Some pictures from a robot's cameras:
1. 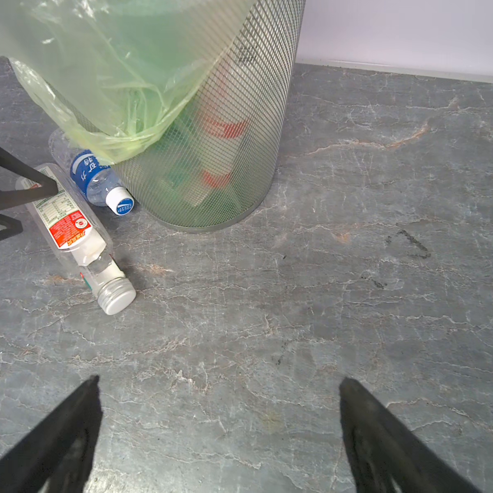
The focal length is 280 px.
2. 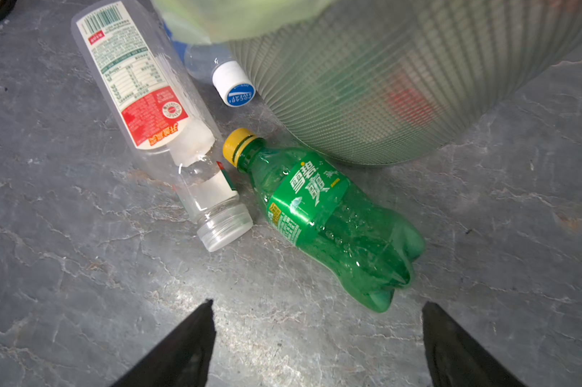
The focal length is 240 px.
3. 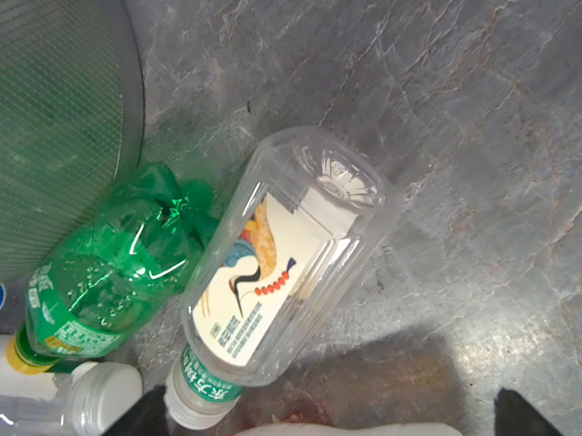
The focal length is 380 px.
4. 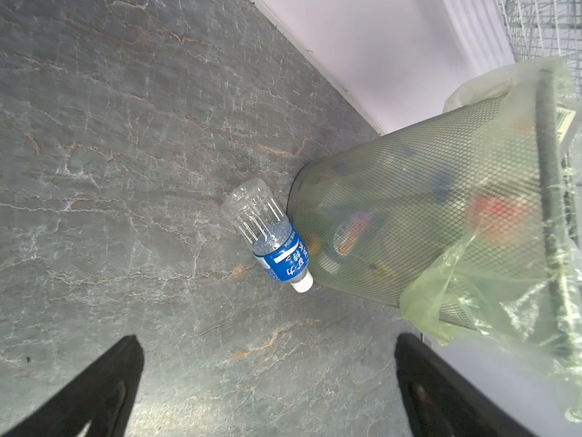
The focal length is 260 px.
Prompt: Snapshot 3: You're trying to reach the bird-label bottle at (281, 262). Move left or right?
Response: Left.

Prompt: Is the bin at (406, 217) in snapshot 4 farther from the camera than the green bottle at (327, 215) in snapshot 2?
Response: Yes.

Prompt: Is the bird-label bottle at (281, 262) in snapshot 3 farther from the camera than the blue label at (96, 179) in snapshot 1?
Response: No.

